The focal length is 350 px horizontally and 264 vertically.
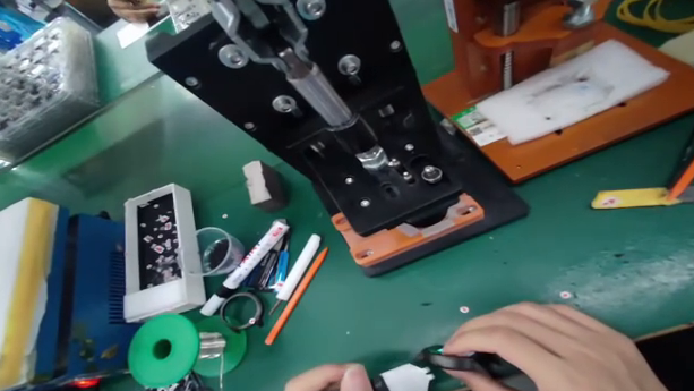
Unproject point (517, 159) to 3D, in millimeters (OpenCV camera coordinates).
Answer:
(139, -38, 296)

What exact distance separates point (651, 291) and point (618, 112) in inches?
7.00

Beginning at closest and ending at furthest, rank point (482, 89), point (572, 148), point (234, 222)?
point (572, 148) < point (482, 89) < point (234, 222)

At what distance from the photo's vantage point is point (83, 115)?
0.70 m

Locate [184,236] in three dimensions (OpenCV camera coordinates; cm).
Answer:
(-18.6, 6.3, 39.6)

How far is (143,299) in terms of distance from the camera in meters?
0.36

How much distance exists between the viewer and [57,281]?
1.024 feet

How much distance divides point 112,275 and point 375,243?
0.30 meters

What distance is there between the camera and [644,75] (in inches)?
11.02

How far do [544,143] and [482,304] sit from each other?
0.582 feet

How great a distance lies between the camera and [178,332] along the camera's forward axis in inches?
11.08

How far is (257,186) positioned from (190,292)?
0.532ft

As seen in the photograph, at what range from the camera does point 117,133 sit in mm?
640

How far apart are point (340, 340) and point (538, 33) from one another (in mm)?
340

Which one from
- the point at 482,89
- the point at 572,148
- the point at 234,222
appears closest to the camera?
the point at 572,148

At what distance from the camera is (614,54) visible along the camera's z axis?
11.60 inches

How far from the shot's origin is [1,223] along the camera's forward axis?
1.110 ft

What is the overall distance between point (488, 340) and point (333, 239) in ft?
0.60

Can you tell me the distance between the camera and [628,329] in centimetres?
22.6

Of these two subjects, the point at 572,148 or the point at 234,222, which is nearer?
the point at 572,148

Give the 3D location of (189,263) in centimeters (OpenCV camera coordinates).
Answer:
(-17.1, 9.9, 37.3)
